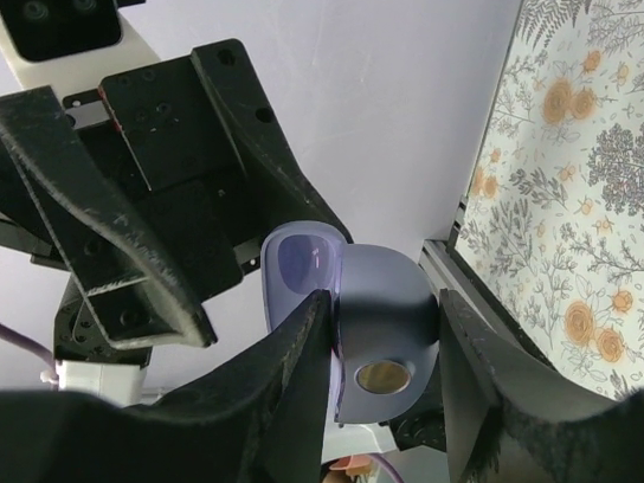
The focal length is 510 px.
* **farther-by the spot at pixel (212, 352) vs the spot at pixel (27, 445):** 772 mm.
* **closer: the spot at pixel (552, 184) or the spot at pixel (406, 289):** The spot at pixel (406, 289).
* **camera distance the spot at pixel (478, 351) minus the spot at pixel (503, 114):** -493 mm.
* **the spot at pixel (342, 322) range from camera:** 132 mm.
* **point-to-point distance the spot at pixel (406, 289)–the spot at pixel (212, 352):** 715 mm.
